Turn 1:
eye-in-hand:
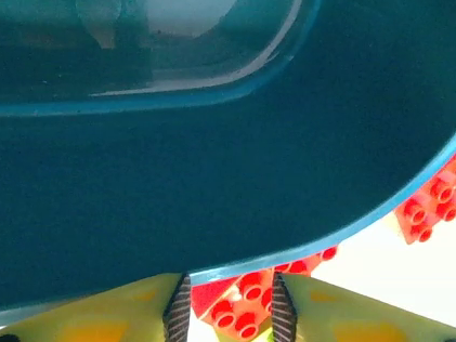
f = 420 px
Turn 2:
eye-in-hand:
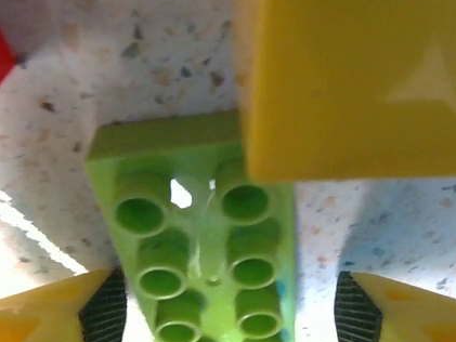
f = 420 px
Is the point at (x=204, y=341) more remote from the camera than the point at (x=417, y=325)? Yep.
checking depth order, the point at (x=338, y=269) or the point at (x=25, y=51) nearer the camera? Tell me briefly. The point at (x=25, y=51) is closest.
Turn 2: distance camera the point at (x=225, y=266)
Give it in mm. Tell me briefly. Looks like 79 millimeters.
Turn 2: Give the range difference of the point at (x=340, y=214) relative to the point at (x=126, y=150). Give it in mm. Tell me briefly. by 22 millimeters
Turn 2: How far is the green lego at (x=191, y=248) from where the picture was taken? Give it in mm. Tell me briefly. About 75 millimeters from the camera.
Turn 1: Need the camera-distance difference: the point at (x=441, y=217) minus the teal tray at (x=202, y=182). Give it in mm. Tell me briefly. Around 84 millimeters, I think.
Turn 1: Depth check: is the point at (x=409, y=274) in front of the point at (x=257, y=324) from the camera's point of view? Nope.
